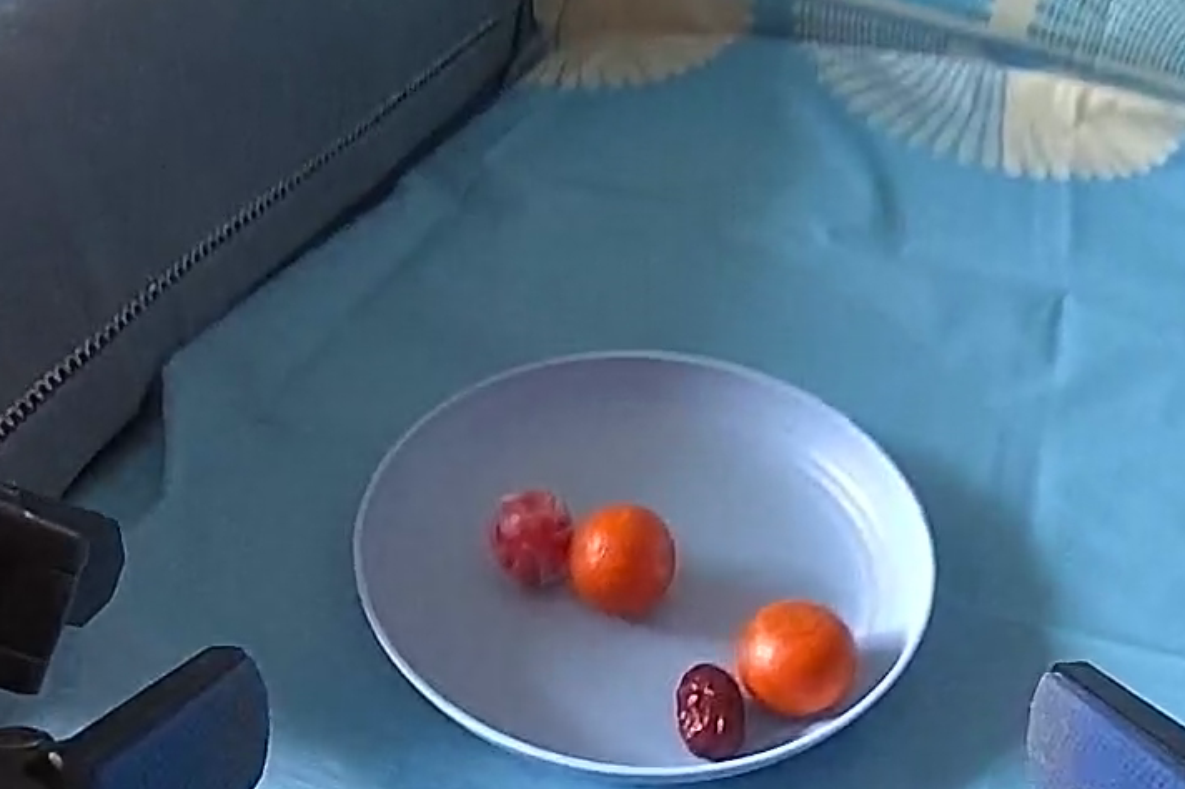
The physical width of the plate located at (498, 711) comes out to 197 millimetres.
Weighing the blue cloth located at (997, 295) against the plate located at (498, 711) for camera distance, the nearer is the plate.
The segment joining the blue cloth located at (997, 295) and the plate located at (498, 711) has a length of 332 millimetres.
